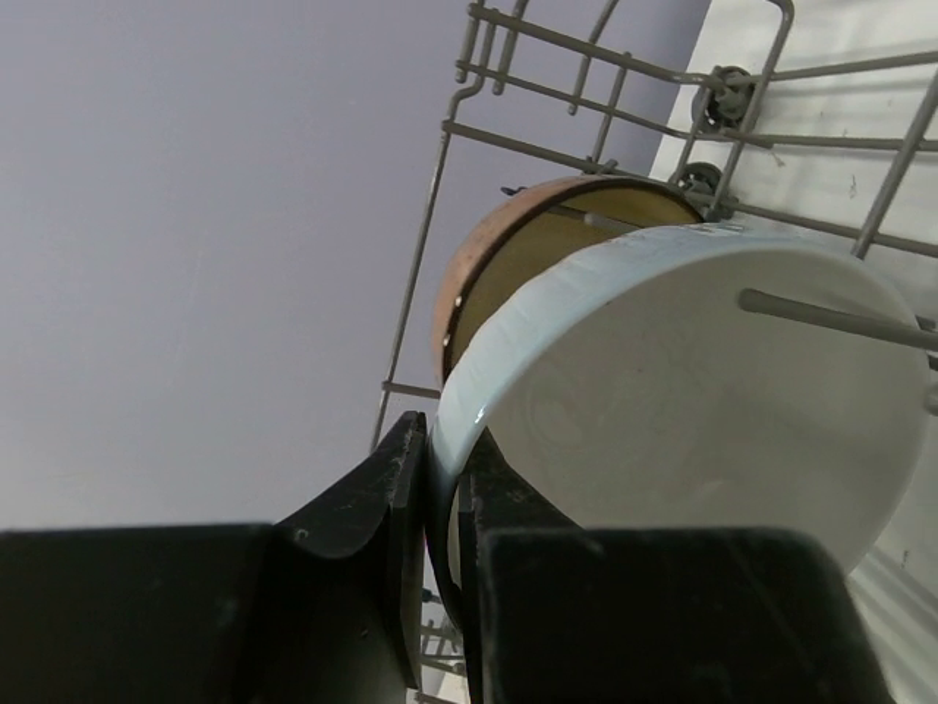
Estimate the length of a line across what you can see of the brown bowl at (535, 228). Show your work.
Real size ≈ 9.6 cm
Edge pixels: (434, 316), (647, 183)
Size in the image = √((647 − 434)² + (316 − 183)²) = 251 px
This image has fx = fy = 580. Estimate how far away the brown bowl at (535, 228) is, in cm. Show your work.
Distance from the camera = focal length × real size / size in the image = 580 × 9.6 / 251 = 22.2 cm
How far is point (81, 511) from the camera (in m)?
0.511
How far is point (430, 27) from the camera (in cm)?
37.3
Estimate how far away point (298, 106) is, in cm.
38.5
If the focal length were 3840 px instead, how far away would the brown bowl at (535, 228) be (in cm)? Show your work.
Distance from the camera = focal length × real size / size in the image = 3840 × 9.6 / 251 = 146.9 cm
